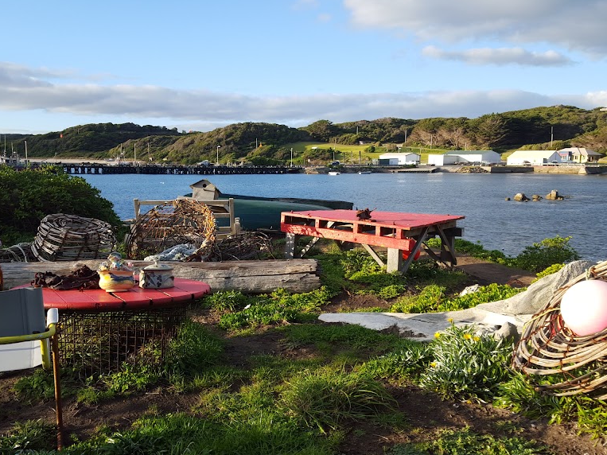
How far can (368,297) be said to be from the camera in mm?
8640

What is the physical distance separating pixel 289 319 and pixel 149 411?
2.97 meters

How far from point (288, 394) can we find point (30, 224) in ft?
34.0

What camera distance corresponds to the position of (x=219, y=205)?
1341 centimetres

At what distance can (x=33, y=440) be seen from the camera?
3.44 m

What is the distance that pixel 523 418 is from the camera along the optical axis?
400 centimetres

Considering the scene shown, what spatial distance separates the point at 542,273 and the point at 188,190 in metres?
66.0

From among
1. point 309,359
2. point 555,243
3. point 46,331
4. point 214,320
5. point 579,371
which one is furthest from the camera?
point 555,243

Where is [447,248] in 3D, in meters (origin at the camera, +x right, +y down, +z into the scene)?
(3.05, 0.45, 11.44)

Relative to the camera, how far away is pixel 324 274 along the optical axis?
372 inches

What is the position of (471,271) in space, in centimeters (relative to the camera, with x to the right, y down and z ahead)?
(365, 97, 1176)

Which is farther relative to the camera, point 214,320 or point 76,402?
point 214,320

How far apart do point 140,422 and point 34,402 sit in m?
1.14

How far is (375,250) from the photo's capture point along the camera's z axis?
12347mm

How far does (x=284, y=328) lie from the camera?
20.9ft

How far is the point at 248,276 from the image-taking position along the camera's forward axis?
8.17 m

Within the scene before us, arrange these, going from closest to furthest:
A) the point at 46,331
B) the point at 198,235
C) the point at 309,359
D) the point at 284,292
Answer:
1. the point at 46,331
2. the point at 309,359
3. the point at 284,292
4. the point at 198,235

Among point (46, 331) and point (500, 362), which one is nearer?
point (46, 331)

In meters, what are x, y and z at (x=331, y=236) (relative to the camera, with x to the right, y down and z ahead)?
(0.57, 0.19, 11.06)

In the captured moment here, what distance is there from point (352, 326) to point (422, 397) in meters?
2.00

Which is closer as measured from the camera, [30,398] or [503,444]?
[503,444]

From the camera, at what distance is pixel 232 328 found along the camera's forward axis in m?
6.49

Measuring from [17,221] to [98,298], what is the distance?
9127mm
